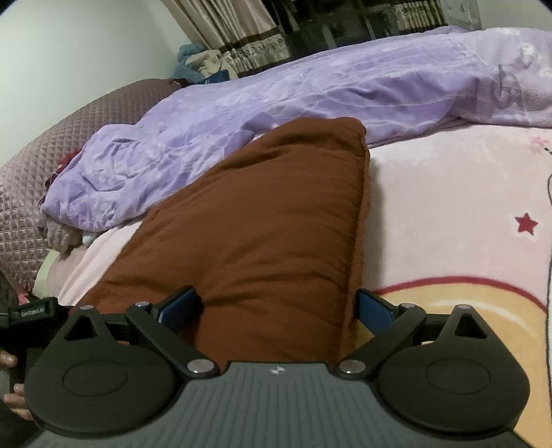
(1) How far is the surface at [316, 238] from me, looking through this camera?
Solution: 5.7 inches
(2) Does the surface at [183, 169] or the surface at [144, 372] sit farther from the camera?
Solution: The surface at [183, 169]
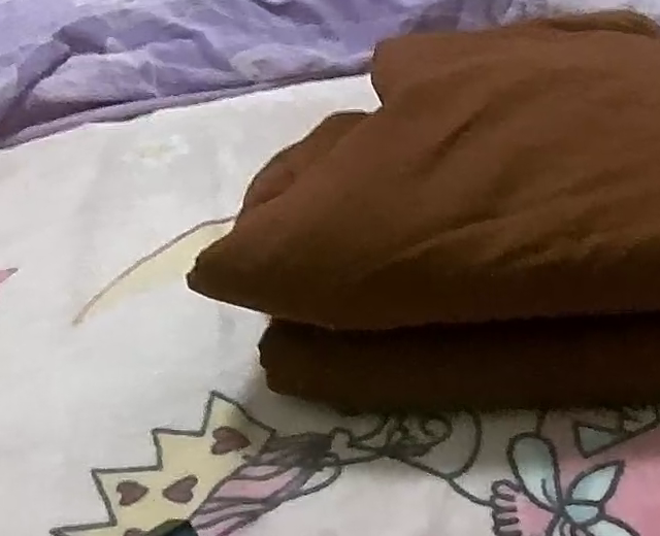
(3) How far is the surface at [28, 531] from me, looking through this camera?
Solution: 10.9 inches
(4) Does the surface at [18, 483] or the surface at [368, 81] sit farther from the camera?
Solution: The surface at [368, 81]
